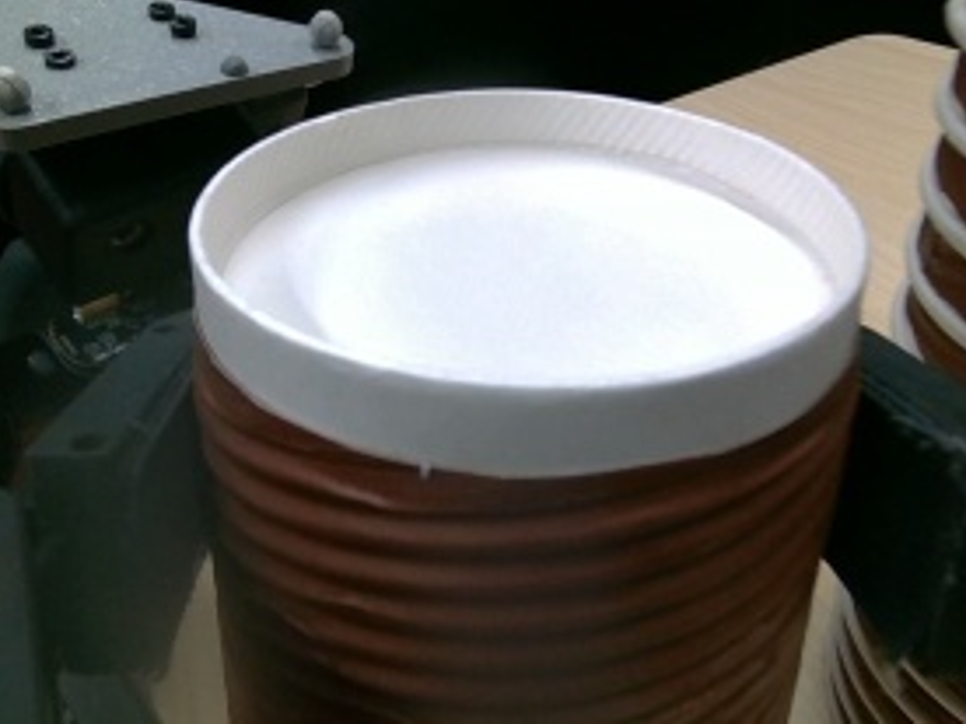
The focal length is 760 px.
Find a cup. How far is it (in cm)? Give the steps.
Pixel: (530, 278)
Edges: (201, 405), (852, 405)
Span in the image = 852 - 201 = 651 px
True span ≈ 6.0 cm
Distance from the camera = focal length * true span / span in the image = 760 * 6.0 / 651 = 7.0 cm
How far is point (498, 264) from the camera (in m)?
0.077
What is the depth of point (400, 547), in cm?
6.1
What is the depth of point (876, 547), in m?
0.078
